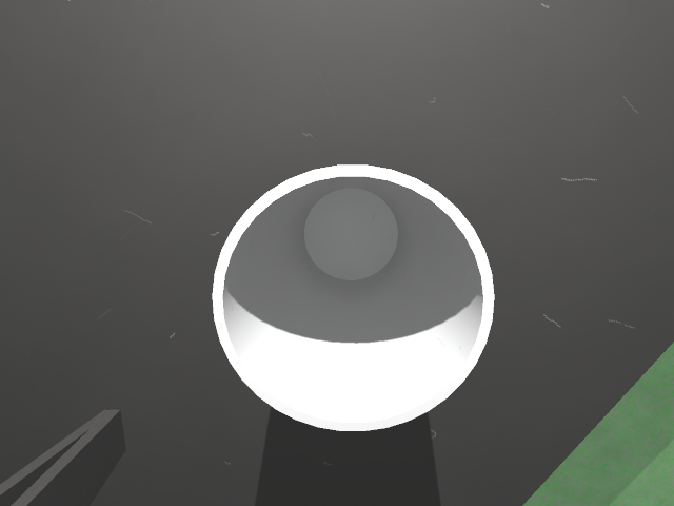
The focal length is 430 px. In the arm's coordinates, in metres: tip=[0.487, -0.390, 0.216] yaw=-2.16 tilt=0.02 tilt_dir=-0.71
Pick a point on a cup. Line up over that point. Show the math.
Cup: at (353, 297)
Going straight down, the gripper lands at: (368, 250)
Gap right in the image ≈ -0.008 m
Gap up in the image ≈ -0.019 m
Image right, in the arm's axes = (cos(yaw), sin(yaw)) = (cos(-2.16), sin(-2.16)) = (-0.556, -0.831)
Image up, in the arm's axes = (-sin(yaw), cos(yaw)) = (0.831, -0.556)
Move = gap right * image right + gap up * image up = -0.008 * (-0.556, -0.831) + (-0.019) * (0.831, -0.556) = (-0.011, 0.017) m
Target = tip + move = (0.487, -0.390) + (-0.011, 0.017) = (0.476, -0.373) m
Length of the move = sqrt((-0.011)^2 + 0.017^2) = 0.02025 m
Lined up before the move (within 0.02 m)? 0.02025 >= 0.02, so no
